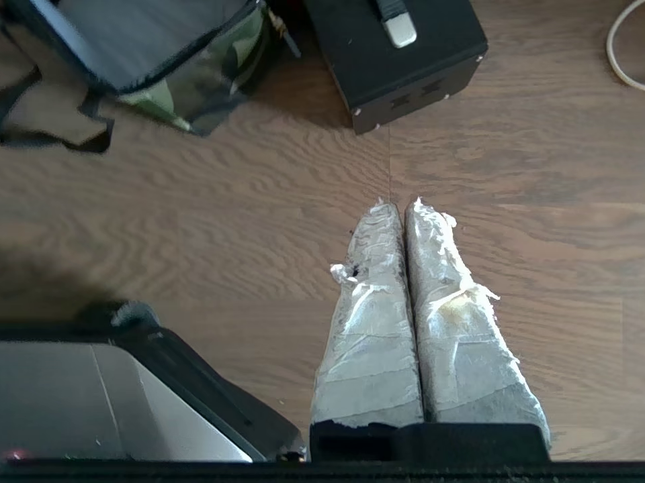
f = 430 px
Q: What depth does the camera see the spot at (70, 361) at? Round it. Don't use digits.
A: thirty-eight centimetres
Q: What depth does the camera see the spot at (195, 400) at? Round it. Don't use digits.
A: thirty-seven centimetres
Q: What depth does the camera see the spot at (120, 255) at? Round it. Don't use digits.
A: sixty-five centimetres
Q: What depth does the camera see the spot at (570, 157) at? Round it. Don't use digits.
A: fifty-seven centimetres
